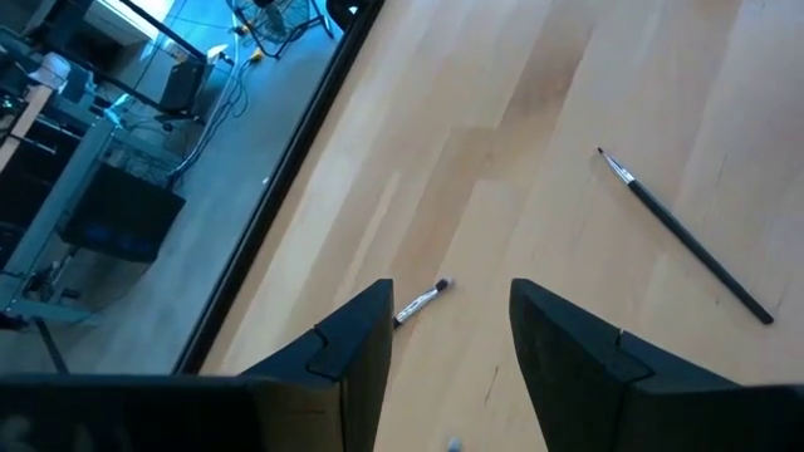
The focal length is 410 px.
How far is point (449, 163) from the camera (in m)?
0.361
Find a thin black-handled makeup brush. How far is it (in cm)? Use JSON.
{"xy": [651, 202], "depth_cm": 25.3}
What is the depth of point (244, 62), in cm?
296.1
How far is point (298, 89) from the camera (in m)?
2.364
